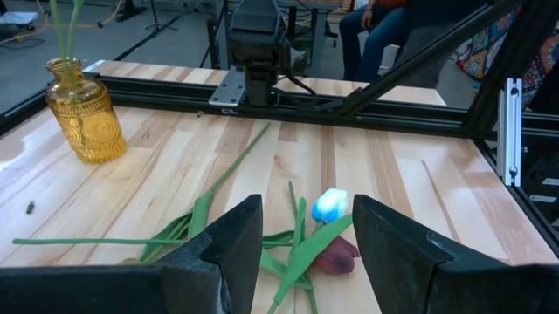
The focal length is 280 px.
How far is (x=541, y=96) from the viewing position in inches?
82.78

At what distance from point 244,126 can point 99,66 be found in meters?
0.404

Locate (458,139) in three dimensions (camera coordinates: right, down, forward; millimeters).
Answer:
(290, -33, 463)

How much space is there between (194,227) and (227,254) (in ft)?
0.800

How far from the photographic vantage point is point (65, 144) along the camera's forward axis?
0.405 m

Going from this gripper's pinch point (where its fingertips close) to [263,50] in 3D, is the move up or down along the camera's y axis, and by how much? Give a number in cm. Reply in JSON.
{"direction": "up", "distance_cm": 17.2}

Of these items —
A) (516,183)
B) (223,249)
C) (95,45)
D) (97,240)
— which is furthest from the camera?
(95,45)

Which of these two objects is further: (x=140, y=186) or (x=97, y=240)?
(x=140, y=186)

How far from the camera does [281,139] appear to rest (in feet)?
1.440

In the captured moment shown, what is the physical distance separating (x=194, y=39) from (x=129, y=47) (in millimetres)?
723

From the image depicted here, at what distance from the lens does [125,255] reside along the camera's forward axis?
0.277m

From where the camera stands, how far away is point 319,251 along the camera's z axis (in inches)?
9.65

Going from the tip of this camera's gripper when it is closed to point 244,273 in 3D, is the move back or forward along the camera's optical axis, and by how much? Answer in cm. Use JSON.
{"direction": "back", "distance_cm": 3.3}

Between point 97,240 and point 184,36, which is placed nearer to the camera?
point 97,240

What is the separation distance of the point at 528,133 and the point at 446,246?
535 mm

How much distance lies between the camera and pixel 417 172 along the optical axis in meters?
0.395

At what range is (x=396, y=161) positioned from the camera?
410mm

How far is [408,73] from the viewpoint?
41.0cm

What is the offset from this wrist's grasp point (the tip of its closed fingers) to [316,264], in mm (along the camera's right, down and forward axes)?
(22, 80, 157)

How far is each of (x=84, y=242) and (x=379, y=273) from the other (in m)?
0.310

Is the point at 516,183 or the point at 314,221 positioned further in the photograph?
the point at 516,183

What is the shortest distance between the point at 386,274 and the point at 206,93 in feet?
1.603

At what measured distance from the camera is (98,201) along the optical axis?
1.072ft

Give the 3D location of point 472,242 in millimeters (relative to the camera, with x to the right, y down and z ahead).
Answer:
(210, 91, 309)

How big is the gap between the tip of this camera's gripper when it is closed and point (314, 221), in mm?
216

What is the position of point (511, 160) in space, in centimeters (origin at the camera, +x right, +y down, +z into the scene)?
(32.0, 0.2, 39.2)

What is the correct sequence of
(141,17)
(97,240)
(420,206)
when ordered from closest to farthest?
1. (97,240)
2. (420,206)
3. (141,17)
